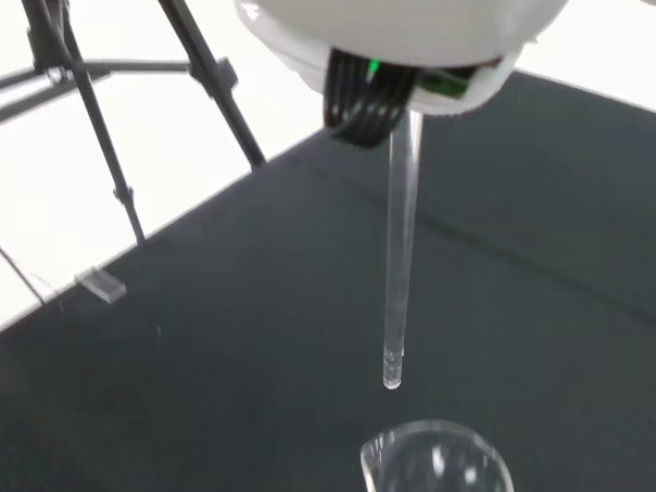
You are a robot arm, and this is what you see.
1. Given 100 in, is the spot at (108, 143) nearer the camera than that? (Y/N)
Y
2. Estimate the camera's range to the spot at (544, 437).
About 45.0 cm
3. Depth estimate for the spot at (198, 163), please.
About 163.6 cm
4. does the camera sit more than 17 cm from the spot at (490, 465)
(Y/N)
Y
